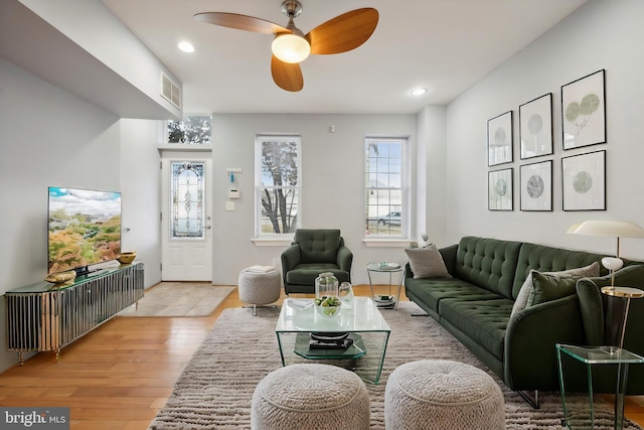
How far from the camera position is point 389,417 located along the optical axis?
5.17 feet

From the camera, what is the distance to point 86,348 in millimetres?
2936

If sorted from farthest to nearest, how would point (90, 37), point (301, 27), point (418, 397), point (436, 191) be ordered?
point (436, 191), point (301, 27), point (90, 37), point (418, 397)

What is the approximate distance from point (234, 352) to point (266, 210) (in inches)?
115

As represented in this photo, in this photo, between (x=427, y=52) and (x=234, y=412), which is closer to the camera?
(x=234, y=412)

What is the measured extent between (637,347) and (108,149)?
495cm

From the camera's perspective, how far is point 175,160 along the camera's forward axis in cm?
555

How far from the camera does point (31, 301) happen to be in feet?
8.45

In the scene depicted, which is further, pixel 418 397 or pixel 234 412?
pixel 234 412

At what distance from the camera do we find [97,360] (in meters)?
2.72

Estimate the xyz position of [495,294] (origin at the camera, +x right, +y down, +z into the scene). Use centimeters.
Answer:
(157, 72, 308)

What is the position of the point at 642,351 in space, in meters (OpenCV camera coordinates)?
(1.81, 0.77, 1.92)

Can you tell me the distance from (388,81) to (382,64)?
0.46 m

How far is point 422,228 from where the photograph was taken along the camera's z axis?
5109 millimetres

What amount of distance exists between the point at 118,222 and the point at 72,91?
4.58 ft

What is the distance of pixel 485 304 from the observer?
8.97 feet

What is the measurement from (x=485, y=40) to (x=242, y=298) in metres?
3.57

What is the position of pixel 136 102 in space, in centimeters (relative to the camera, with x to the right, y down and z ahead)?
(-187, -114, 344)

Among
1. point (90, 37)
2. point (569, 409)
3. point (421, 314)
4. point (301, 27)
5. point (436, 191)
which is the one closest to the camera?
point (569, 409)

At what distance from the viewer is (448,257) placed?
396 cm

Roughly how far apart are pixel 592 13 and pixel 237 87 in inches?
136

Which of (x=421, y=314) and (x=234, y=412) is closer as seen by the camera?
(x=234, y=412)

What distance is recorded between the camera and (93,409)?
2.05 metres
